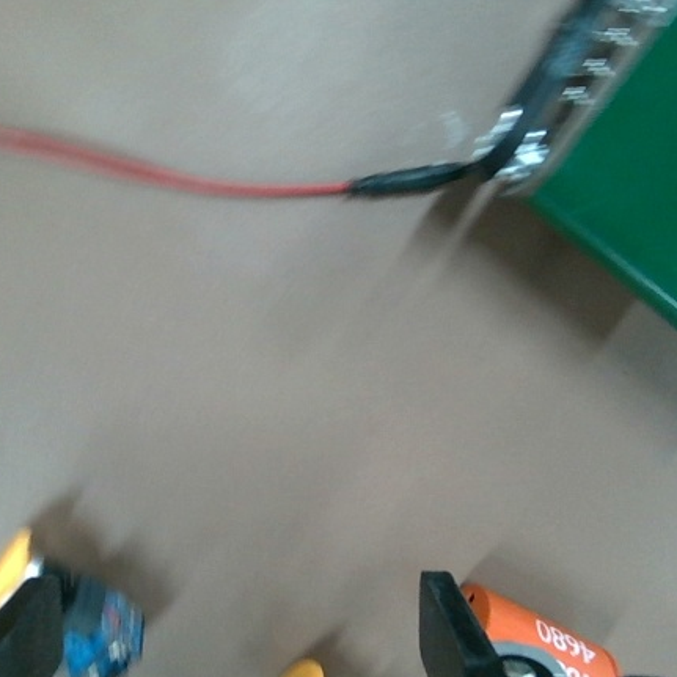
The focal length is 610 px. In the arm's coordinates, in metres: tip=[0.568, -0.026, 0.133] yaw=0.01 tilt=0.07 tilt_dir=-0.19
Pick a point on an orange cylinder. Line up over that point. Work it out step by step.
Orange cylinder: pixel (586, 663)
Where the gripper would land: (242, 453)
Offset right in the picture ≈ 0.163 m
Offset up in the picture ≈ -0.101 m
Picture right, in the arm's axes = (cos(yaw), sin(yaw)) = (cos(0.01), sin(0.01)) = (1.000, 0.010)
Picture up, in the arm's axes = (-sin(yaw), cos(yaw)) = (-0.010, 1.000)
Move = offset right * picture right + offset up * picture up = 0.163 * (1.000, 0.010) + (-0.101) * (-0.010, 1.000) = (0.164, -0.099) m
New position = tip + move = (0.568, -0.026) + (0.164, -0.099) = (0.732, -0.125) m
Length of the move = sqrt(0.164^2 + (-0.099)^2) = 0.192 m
Lined up before the move (within 0.02 m)? 0.192 >= 0.02, so no
